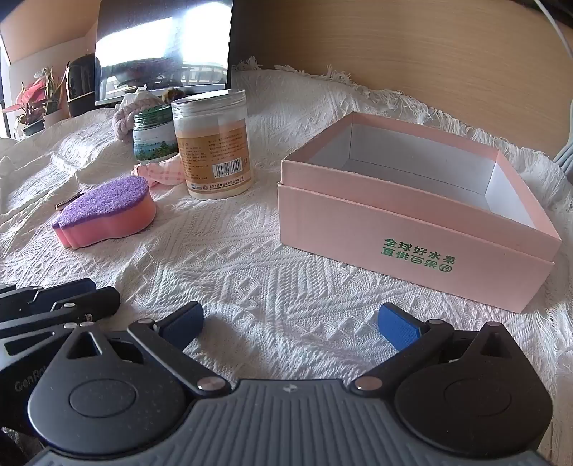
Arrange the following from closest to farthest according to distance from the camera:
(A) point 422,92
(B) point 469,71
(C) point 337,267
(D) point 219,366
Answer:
(D) point 219,366
(C) point 337,267
(B) point 469,71
(A) point 422,92

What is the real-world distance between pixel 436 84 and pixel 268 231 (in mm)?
320

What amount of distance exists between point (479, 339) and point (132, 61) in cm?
84.7

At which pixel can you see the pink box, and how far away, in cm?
(412,229), 14.4 cm

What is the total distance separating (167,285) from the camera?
0.160 metres

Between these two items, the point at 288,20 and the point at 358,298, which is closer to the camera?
the point at 358,298

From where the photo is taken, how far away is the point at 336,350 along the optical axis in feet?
0.421

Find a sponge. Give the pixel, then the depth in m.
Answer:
[107,212], 0.181 m

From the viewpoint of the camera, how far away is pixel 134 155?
336 mm

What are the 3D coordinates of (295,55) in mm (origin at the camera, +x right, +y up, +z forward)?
(6, 353, 399)

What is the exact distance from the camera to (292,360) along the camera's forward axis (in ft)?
0.405

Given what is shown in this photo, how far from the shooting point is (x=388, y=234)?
153 millimetres

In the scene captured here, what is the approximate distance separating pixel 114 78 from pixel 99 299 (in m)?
0.845

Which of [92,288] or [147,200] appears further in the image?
[147,200]

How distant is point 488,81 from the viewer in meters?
0.232

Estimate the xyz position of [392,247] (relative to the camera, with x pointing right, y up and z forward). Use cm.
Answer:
(6.1, 0.1, 15.7)

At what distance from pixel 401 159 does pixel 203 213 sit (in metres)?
0.235

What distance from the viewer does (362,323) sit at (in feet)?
0.472

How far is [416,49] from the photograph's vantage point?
10.80 inches

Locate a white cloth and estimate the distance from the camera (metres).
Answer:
[251, 258], 0.184 metres
